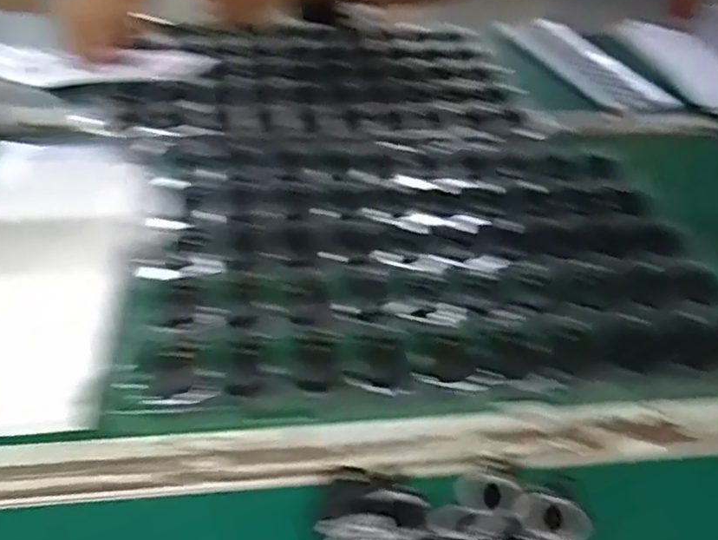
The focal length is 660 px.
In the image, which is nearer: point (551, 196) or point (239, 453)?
point (239, 453)

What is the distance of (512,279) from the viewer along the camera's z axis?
0.544 m

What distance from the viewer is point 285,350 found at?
1.506 feet

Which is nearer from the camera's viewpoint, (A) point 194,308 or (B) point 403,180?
(A) point 194,308

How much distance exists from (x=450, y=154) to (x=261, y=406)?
0.371 meters

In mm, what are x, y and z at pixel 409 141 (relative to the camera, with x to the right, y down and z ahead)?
(54, -136, 709)

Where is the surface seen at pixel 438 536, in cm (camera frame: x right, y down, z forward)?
(4.2, 13.9, 34.6)

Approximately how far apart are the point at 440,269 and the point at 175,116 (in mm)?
340

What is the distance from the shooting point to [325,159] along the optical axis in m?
0.672

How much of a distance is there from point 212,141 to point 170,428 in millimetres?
351

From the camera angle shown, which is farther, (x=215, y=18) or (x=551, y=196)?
(x=215, y=18)

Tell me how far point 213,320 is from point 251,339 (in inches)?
1.33

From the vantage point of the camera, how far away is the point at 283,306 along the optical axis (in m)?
0.490

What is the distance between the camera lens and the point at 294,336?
0.468 metres

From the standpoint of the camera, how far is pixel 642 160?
2.418ft

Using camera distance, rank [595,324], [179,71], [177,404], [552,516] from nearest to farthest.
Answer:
[552,516]
[177,404]
[595,324]
[179,71]

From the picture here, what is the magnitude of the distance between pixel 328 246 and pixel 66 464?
0.262 metres

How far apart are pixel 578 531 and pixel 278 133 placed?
0.486 metres

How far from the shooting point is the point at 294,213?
586 millimetres

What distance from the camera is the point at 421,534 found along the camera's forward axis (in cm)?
34.3

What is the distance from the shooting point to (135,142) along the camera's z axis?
2.163ft

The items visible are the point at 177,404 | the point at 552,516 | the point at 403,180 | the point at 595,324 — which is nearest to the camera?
the point at 552,516

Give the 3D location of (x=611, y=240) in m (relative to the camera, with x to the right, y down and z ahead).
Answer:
(0.229, -0.027, 0.605)
